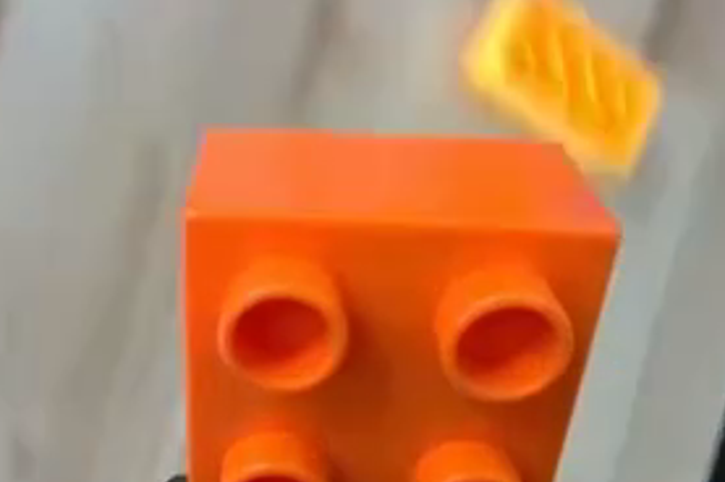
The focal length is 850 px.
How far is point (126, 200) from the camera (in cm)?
25.9
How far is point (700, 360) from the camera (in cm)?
34.7
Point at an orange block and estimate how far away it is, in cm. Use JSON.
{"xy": [401, 258], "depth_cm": 6.4}
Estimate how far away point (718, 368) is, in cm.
35.1
